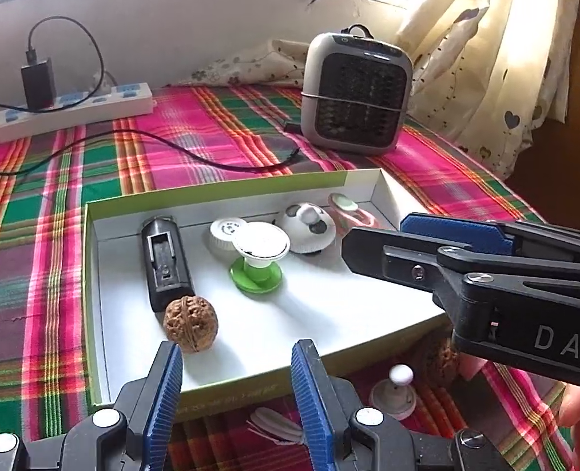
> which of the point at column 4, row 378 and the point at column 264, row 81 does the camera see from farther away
the point at column 264, row 81
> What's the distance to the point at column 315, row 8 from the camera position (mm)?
around 571 mm
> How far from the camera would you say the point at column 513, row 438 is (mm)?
around 161 mm
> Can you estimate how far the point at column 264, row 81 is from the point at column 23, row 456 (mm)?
around 595 mm
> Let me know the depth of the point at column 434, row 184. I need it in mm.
around 385 mm
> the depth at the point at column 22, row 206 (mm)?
around 243 mm
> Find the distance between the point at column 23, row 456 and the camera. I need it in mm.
around 50 mm
